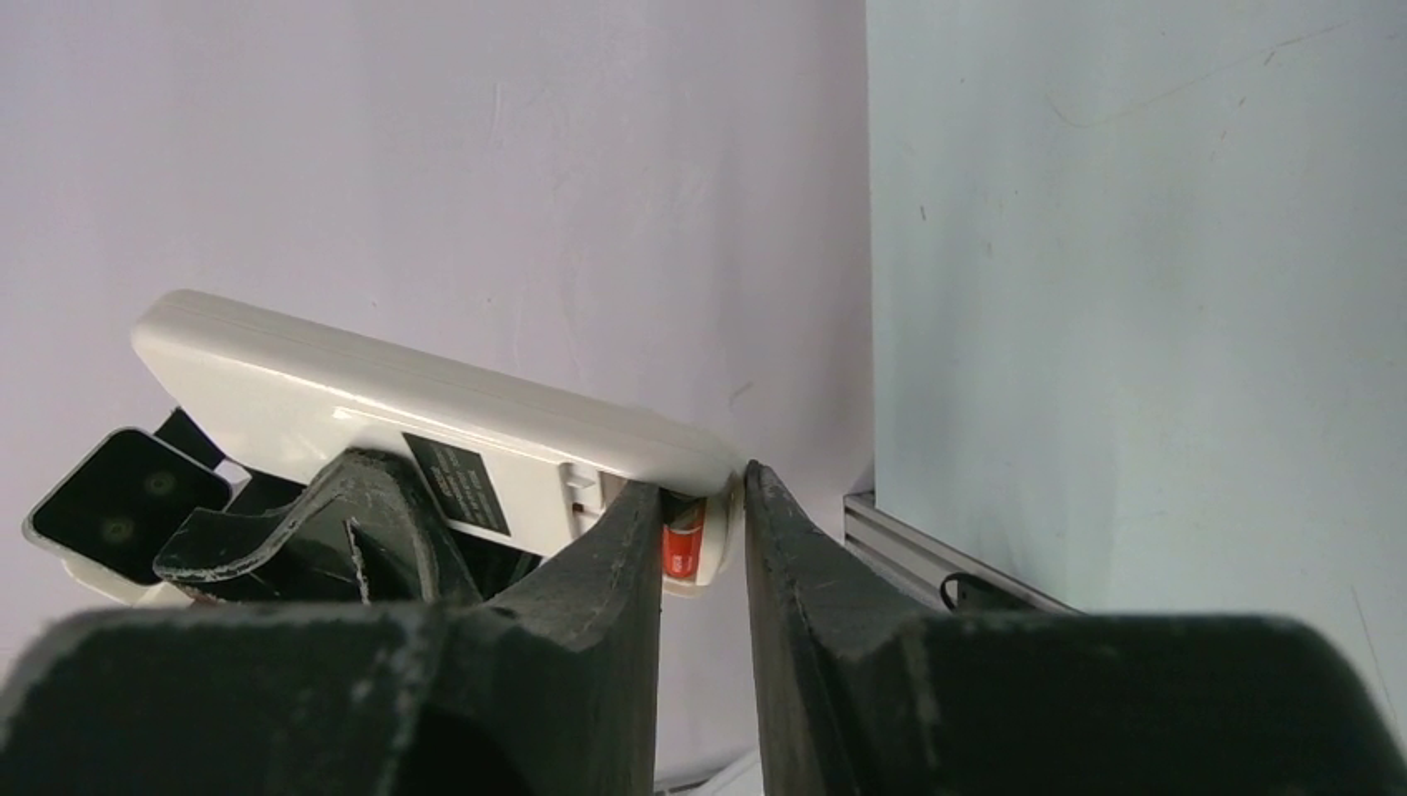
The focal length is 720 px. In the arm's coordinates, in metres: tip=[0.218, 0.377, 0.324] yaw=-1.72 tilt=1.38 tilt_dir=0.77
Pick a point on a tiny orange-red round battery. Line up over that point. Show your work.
Tiny orange-red round battery: at (686, 529)
Going straight down, the gripper lands: right of the image
Gap right in the image ~ 0.007 m (as if seen from straight overhead; perspective puts the point's pixel left of the landing spot)
Gap up in the image ~ -0.007 m
Image right, in the arm's axes = (cos(yaw), sin(yaw)) = (cos(-1.72), sin(-1.72)) = (-0.149, -0.989)
Image up, in the arm's axes = (-sin(yaw), cos(yaw)) = (0.989, -0.149)
Move = gap right * image right + gap up * image up = 0.007 * (-0.149, -0.989) + (-0.007) * (0.989, -0.149) = (-0.008, -0.006) m
Target = tip + move = (0.218, 0.377) + (-0.008, -0.006) = (0.210, 0.371) m
Distance to move = sqrt((-0.008)**2 + (-0.006)**2) = 0.010 m
Lined up already (within 0.02 m)? 0.010 < 0.02, so yes
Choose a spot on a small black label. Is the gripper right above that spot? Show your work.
Small black label: at (452, 465)
Going straight down, the gripper lands: right of the image
Gap right in the image ~ -0.011 m
Gap up in the image ~ 0.004 m
Image right, in the arm's axes = (cos(yaw), sin(yaw)) = (cos(-1.72), sin(-1.72)) = (-0.149, -0.989)
Image up, in the arm's axes = (-sin(yaw), cos(yaw)) = (0.989, -0.149)
Move = gap right * image right + gap up * image up = -0.011 * (-0.149, -0.989) + 0.004 * (0.989, -0.149) = (0.006, 0.010) m
Target = tip + move = (0.218, 0.377) + (0.006, 0.010) = (0.224, 0.387) m
Distance to move = sqrt(0.006**2 + 0.010**2) = 0.012 m
Lined up (within 0.02 m)? 0.012 < 0.02, so yes
